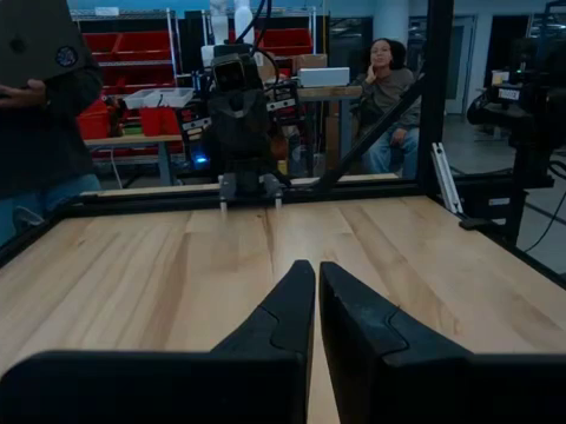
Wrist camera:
Tell me whether pixel (x=515, y=309) is closer to the camera than pixel (x=414, y=280). Write 1 for yes and 0 for no. 1
Tell me if pixel (x=214, y=313) is farther away than pixel (x=122, y=54). Write 1 for yes and 0 for no. 0
From where the camera sits, does pixel (x=261, y=119) lie nearer than pixel (x=131, y=306)? Write 1 for yes and 0 for no. 0
Checking: how far is pixel (x=28, y=262) from my camera right now? Give it in millimeters. ~563 mm.
Between pixel (x=261, y=119) and pixel (x=414, y=280), what's the distance? Give it in millimeters. ~309 mm.
